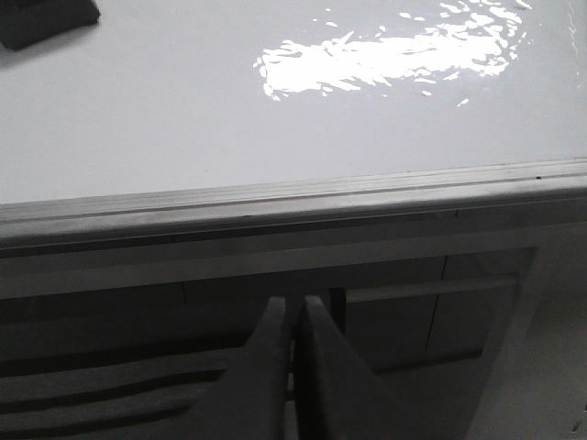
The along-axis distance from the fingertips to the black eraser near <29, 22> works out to 15.9 cm.
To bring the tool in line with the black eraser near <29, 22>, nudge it left.
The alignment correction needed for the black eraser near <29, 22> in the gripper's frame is 13.5 cm left and 7.6 cm up.
